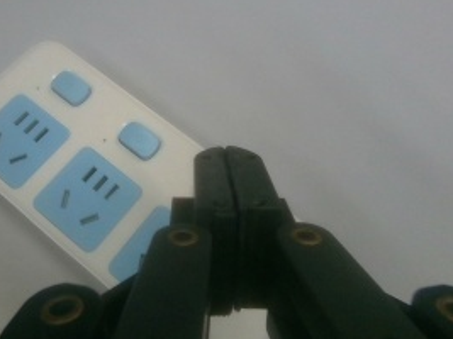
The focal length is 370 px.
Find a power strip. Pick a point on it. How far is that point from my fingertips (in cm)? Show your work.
Where the fingertips would meet: pixel (220, 173), depth ≈ 11.2 cm
Power strip: pixel (82, 156), depth ≈ 16.1 cm
Forward = object depth − fingertip depth = 16.1 − 11.2 = 4.9 cm
Right of the fingertips ≈ -5.6 cm
Down from the fingertips ≈ -0.5 cm
Distance = √(forward² + right² + down²) = √(4.9² + (-5.6)² + (-0.5)²) = 7.5 cm
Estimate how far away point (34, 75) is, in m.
0.174
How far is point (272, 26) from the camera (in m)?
0.223
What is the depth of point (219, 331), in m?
0.134
